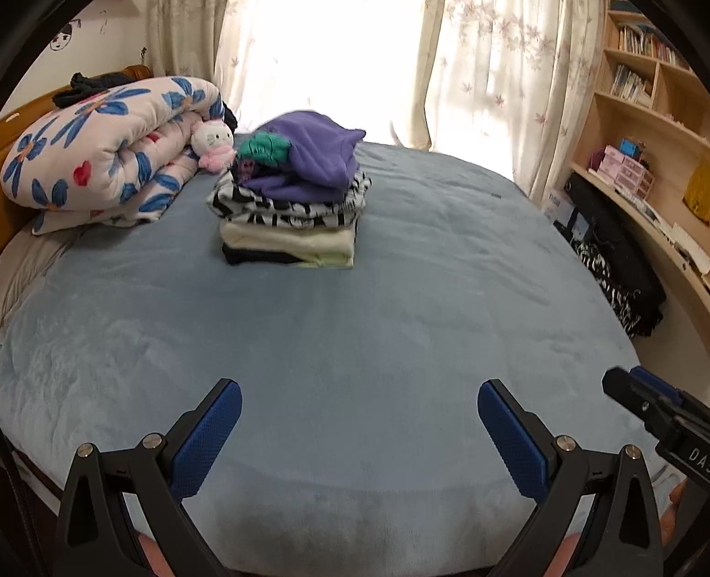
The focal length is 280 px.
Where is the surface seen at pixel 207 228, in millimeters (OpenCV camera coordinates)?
(-349, -145, 595)

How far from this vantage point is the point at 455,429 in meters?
0.328

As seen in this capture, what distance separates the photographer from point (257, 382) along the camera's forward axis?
347 millimetres

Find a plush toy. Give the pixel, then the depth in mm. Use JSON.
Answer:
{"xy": [214, 145], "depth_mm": 759}

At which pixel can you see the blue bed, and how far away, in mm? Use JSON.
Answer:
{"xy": [358, 335], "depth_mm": 435}

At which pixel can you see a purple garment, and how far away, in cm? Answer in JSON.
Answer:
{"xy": [313, 157], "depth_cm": 45.8}

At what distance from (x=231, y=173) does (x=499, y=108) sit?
1354mm

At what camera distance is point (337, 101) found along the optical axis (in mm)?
1093

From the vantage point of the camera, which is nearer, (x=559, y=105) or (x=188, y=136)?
(x=188, y=136)

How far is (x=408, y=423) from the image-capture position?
1.088ft

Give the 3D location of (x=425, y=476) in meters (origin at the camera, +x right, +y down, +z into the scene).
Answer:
(0.085, 0.223, 0.276)

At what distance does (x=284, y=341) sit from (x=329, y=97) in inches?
46.08

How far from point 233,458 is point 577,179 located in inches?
62.71

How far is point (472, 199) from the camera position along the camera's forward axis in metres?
0.890

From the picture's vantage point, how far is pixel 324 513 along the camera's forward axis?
9.03 inches

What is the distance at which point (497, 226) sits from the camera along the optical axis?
0.783 metres

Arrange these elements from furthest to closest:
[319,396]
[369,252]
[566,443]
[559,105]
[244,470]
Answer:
[559,105]
[369,252]
[319,396]
[244,470]
[566,443]

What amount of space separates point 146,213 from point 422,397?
30.43 inches

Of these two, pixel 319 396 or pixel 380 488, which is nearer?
pixel 380 488

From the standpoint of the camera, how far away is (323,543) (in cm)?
20.0

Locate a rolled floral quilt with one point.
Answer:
(107, 148)
